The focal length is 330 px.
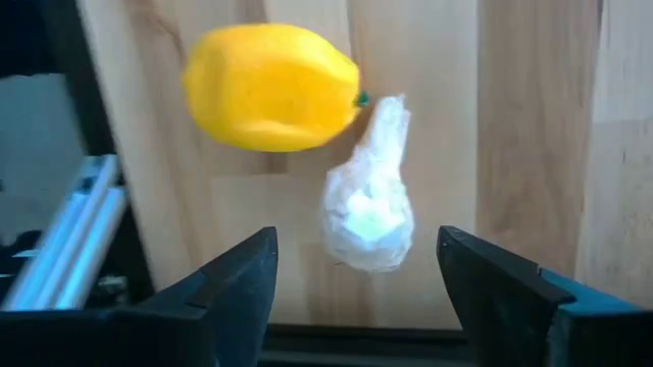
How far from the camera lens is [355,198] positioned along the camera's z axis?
12.2 centimetres

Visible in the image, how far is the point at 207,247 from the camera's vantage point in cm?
18.0

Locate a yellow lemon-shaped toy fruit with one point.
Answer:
[271,87]

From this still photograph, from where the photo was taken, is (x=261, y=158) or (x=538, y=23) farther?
(x=261, y=158)

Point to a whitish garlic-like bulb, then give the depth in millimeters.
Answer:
(369, 194), 123 millimeters

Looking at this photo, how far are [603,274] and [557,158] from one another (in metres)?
0.059

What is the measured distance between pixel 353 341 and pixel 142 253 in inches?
5.04

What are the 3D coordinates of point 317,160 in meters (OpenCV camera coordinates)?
(-0.007, -0.011, 0.155)

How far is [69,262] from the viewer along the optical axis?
0.502 ft

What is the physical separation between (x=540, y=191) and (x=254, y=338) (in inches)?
5.07

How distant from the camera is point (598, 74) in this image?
12.6 centimetres

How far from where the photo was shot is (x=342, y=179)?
0.418 feet

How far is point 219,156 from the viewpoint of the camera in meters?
0.164

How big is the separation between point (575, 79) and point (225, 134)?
0.442ft

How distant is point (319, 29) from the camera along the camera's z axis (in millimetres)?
139

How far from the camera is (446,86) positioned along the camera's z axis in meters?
0.137

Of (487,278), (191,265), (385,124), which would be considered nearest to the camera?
(487,278)

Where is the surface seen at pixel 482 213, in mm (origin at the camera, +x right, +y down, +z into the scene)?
(67, 13, 149)

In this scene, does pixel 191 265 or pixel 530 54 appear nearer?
pixel 530 54
